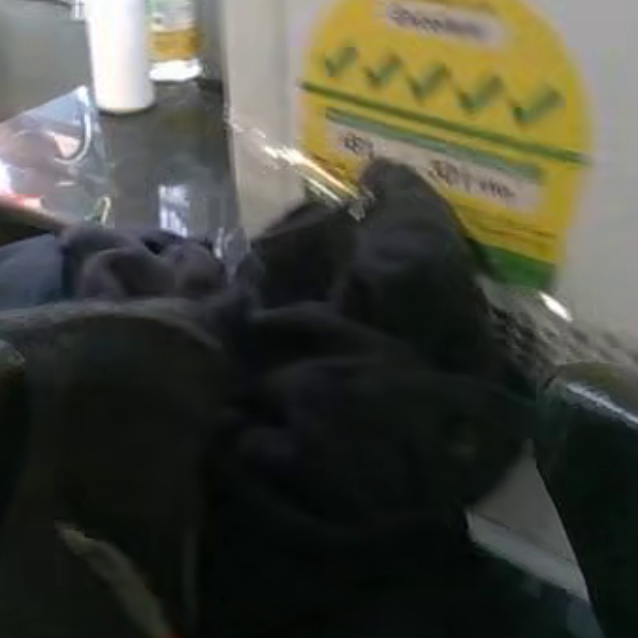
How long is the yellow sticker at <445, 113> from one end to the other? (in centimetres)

8.3 centimetres

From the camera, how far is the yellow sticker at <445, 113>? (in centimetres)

20.1 centimetres

